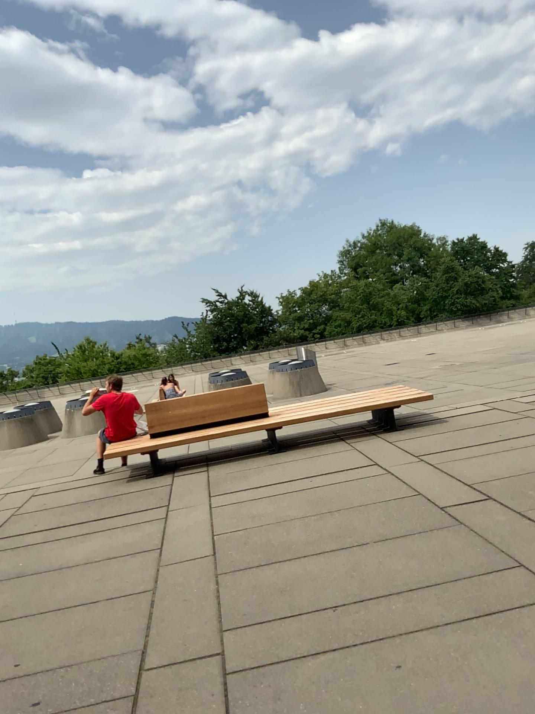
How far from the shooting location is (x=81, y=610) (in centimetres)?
358

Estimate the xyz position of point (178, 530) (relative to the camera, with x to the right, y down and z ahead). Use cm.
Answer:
(-73, 141, 477)

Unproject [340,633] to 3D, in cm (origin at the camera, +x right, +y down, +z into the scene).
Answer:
(35, 135, 287)

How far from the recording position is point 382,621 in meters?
2.91

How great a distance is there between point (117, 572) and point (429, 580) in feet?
6.95

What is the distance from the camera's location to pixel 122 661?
115 inches

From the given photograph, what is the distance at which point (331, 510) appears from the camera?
4.68 metres

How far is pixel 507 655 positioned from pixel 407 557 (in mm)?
1130

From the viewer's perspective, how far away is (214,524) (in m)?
4.78

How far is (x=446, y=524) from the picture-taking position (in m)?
4.02

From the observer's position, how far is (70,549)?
4.68m

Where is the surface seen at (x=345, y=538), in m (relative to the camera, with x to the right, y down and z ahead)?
(0.53, 1.26, 4.05)

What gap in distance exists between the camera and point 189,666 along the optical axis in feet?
9.14

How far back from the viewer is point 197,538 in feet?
14.8
